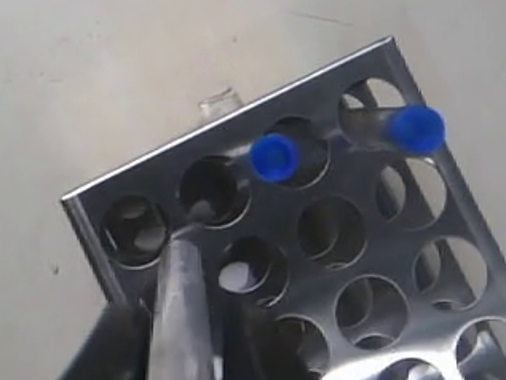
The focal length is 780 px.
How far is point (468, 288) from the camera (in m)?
0.23
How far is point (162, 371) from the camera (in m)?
0.12
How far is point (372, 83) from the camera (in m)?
0.24
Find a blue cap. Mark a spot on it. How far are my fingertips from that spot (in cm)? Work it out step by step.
Where the fingertips would meet: pixel (187, 360), depth ≈ 12.0 cm
Blue cap: pixel (414, 128), depth ≈ 19.4 cm
Ahead = object depth − fingertip depth = 19.4 − 12.0 = 7.4 cm
Right of the fingertips ≈ 5.5 cm
Down from the fingertips ≈ -3.7 cm
Distance = √(ahead² + right² + down²) = √(7.4² + 5.5² + (-3.7)²) = 9.9 cm
